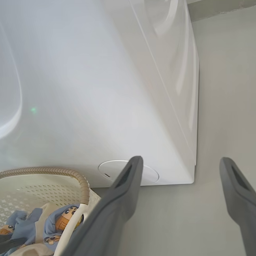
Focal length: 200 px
how far away is the round cover at <111, 170> from the washing machine at <80, 86>
Answer in inches. Roughly is fine.
7 inches
Quick one: depth of the spot at <39, 64> (inches)? Roughly is fine.
7 inches
Along the viewing direction, how far away is the spot at <114, 95> (inches)? Roughly is fine.
8 inches
Report the depth value at the washing machine at <80, 86>. Answer in inches. Roughly is fine.
8 inches
Compute the depth of the round cover at <111, 170> in camera coordinates. Answer in inches. Roughly is fine.
14 inches
